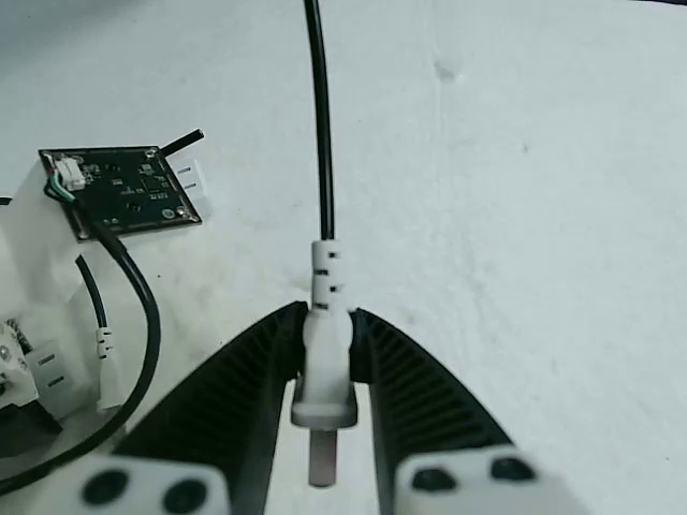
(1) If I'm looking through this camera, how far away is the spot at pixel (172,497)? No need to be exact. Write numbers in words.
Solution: Seven centimetres
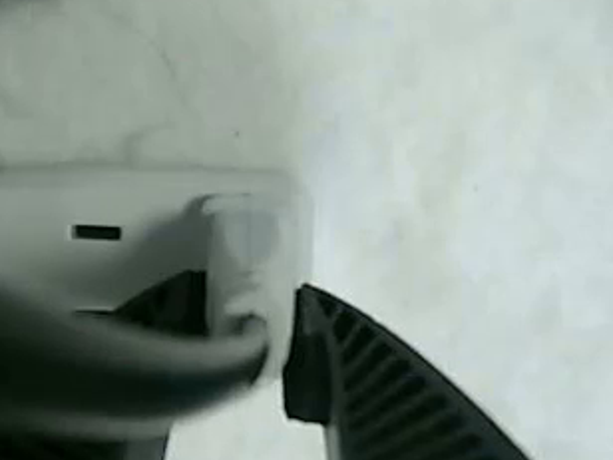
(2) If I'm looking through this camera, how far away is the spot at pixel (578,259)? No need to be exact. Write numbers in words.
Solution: Thirteen centimetres
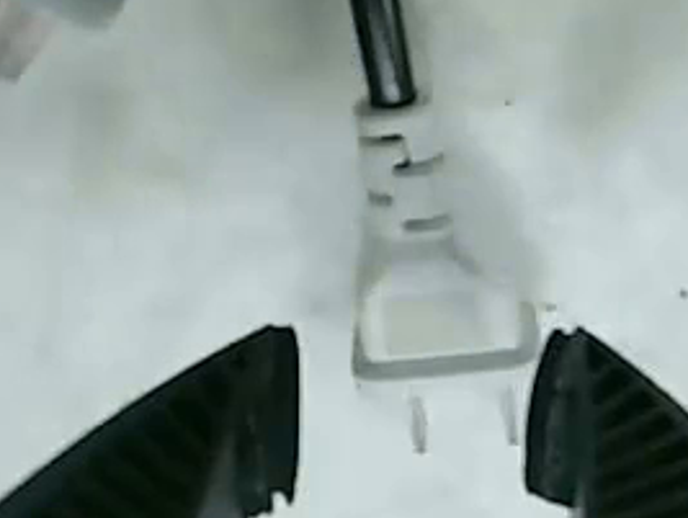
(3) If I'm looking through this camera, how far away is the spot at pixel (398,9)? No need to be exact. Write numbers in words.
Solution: Thirteen centimetres
